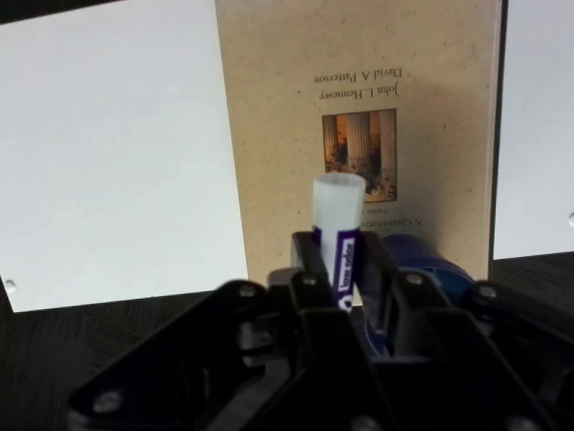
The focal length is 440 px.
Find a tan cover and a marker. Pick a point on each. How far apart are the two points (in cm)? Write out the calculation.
Tan cover: pixel (330, 57), depth ~ 30.6 cm
Marker: pixel (339, 187), depth ~ 15.5 cm
Gap in the image plane ~ 10.3 cm
Depth gap = 30.6 - 15.5 = 15.1 cm
Total distance = sqrt(gap in the image plane**2 + depth gap**2) = sqrt(10.3**2 + 15.1**2) = 18.3 cm
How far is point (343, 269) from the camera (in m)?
0.165
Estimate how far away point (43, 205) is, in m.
0.462
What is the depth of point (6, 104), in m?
0.431
